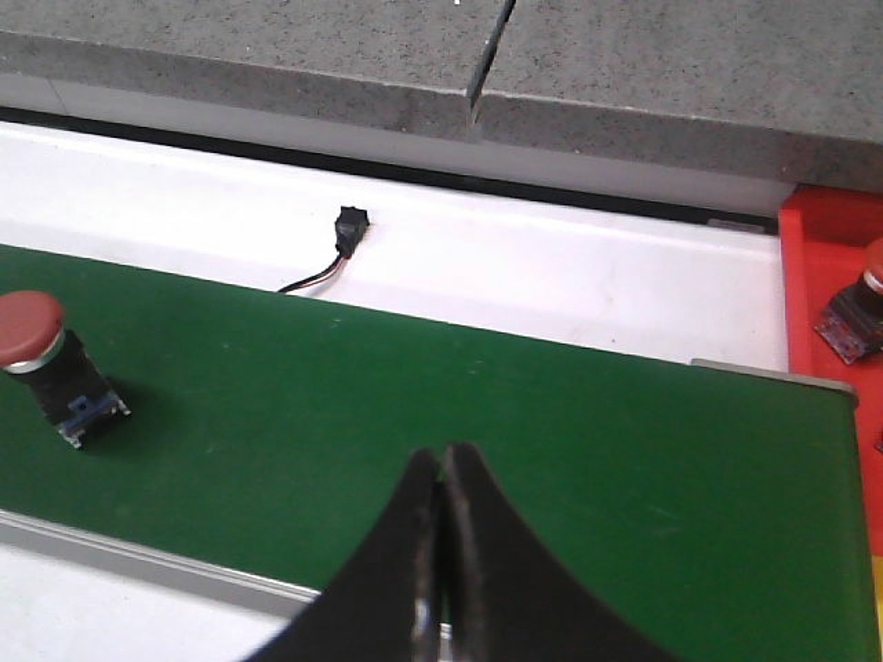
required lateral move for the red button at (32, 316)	left
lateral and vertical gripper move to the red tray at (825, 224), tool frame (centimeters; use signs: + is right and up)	[25, -3]
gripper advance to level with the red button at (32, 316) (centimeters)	16
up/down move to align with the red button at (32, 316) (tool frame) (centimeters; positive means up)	-3
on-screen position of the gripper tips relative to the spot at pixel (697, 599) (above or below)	above
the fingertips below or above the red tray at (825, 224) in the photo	below
